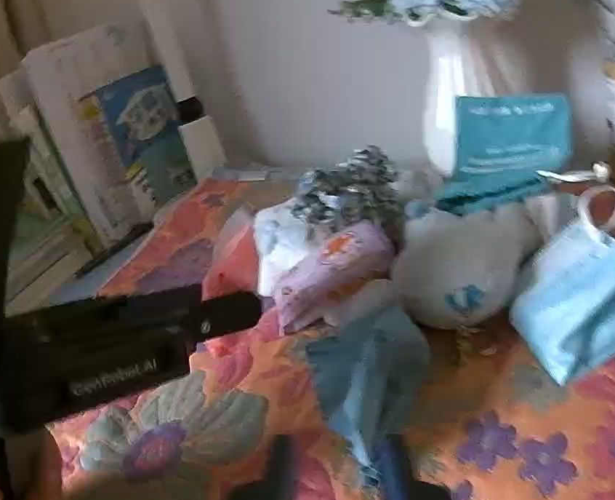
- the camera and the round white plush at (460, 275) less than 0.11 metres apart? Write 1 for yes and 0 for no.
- 0
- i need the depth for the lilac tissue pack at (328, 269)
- around 27.6 centimetres
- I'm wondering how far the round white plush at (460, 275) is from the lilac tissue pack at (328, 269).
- around 9.2 centimetres
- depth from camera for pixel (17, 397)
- around 11.6 centimetres
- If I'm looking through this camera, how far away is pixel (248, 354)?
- around 27.9 centimetres
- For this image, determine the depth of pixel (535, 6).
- around 36.5 centimetres
